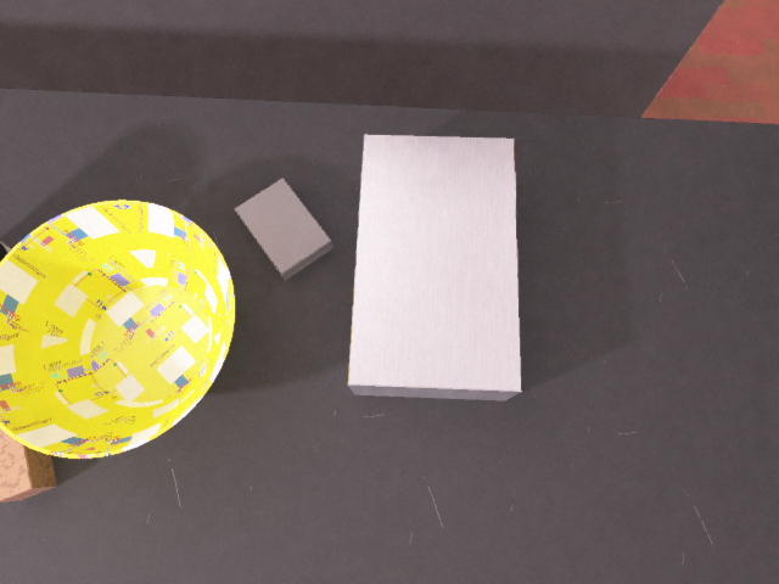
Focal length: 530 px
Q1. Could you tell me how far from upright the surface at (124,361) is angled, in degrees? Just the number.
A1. 90

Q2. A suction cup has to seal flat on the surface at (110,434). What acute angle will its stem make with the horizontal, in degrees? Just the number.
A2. 28

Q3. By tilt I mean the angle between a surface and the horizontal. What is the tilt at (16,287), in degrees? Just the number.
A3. 63

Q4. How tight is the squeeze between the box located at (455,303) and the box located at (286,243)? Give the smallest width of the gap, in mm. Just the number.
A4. 24

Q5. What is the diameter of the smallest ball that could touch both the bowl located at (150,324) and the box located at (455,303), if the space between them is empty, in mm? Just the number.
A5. 75

